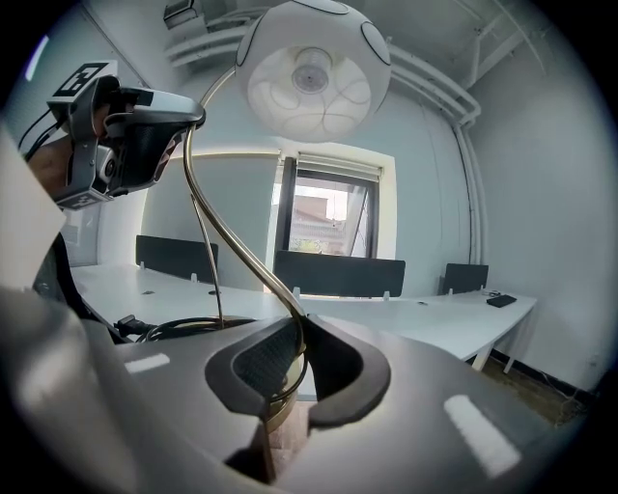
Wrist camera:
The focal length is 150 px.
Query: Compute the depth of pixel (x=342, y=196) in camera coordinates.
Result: About 126.7 cm
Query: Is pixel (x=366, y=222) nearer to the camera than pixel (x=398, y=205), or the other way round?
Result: Pixel (x=398, y=205)
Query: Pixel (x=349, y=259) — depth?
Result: About 77.1 cm
